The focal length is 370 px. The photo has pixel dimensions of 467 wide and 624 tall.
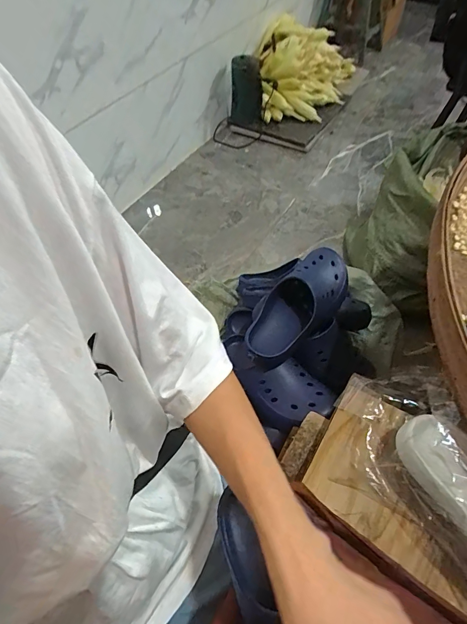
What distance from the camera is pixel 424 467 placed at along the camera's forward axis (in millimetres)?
347

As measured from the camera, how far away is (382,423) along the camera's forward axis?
1.427ft

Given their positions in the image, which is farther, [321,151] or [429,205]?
[321,151]

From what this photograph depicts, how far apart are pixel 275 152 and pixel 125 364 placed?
7.947ft

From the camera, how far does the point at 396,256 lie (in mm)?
1291

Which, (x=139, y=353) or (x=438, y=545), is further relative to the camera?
(x=438, y=545)

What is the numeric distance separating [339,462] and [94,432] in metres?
0.287

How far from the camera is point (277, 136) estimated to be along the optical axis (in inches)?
97.28

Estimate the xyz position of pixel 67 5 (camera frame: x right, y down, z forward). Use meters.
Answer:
(-0.577, -1.061, 1.545)

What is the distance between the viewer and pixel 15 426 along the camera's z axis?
0.206 m

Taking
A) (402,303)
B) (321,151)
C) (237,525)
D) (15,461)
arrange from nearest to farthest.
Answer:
(15,461), (237,525), (402,303), (321,151)

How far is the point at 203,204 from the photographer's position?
78.84 inches

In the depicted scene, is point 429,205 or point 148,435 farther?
point 429,205

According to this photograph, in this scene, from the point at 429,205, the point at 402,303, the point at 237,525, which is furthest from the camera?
the point at 402,303

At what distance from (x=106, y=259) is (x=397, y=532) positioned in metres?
0.394

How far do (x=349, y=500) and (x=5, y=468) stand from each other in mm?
340

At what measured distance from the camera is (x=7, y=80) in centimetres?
21.1

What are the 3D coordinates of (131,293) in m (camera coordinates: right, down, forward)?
(-0.070, -0.010, 0.272)

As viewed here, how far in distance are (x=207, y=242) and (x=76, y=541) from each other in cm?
158.1

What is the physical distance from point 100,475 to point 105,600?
19.4cm

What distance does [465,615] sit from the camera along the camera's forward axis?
1.019 ft

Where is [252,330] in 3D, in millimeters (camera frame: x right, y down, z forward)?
(39, 41, 721)

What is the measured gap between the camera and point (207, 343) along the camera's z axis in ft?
1.143
